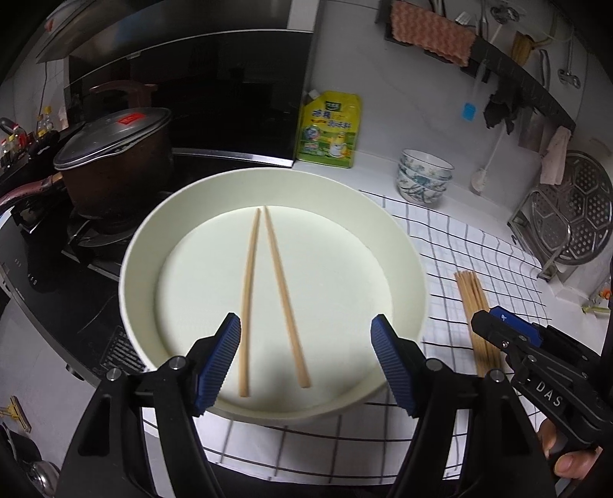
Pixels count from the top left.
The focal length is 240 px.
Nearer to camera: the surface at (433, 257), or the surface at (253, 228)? The surface at (253, 228).
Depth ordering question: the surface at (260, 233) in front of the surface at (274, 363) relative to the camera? No.
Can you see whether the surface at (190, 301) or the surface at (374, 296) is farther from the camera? The surface at (374, 296).
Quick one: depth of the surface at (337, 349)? Roughly 204 millimeters.
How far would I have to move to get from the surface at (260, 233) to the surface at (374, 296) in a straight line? Roughly 156 millimeters.
